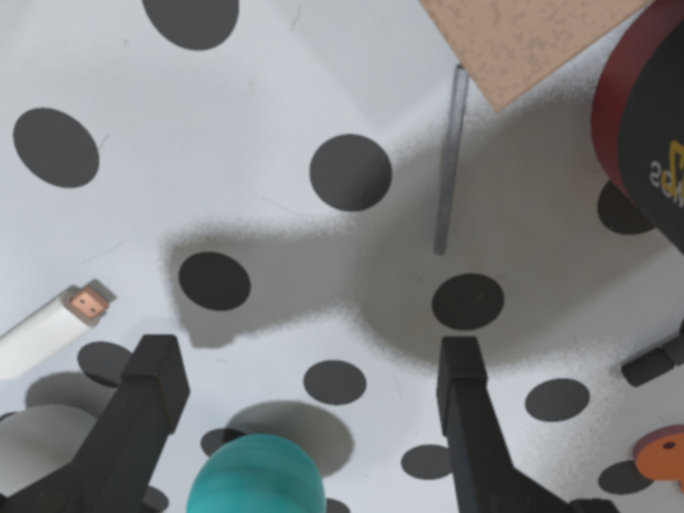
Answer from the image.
Q: Please determine whether the ball at (256, 502) is closer to the camera than the key at (678, 460). Yes or no?
A: Yes.
Q: If you measured from the camera, would the point at (355, 127) or the plug at (44, 334) be closer?
A: The point at (355, 127) is closest.
Q: please estimate depth for the point at (387, 276)
A: The point at (387, 276) sits about 137 mm away.
Q: Has the point at (629, 237) got more than 200 mm of space between it and the camera? Yes or no?
A: No.
Q: Estimate the distance that separates the plug at (44, 334) and the ball at (256, 502).
A: Roughly 75 mm in a straight line.
Q: Let me know whether the point at (499, 150) is farther from the camera than 200 mm. Yes or no?
A: No.
Q: Looking at this photo, what's the depth of the point at (329, 167)?
A: Approximately 121 mm.
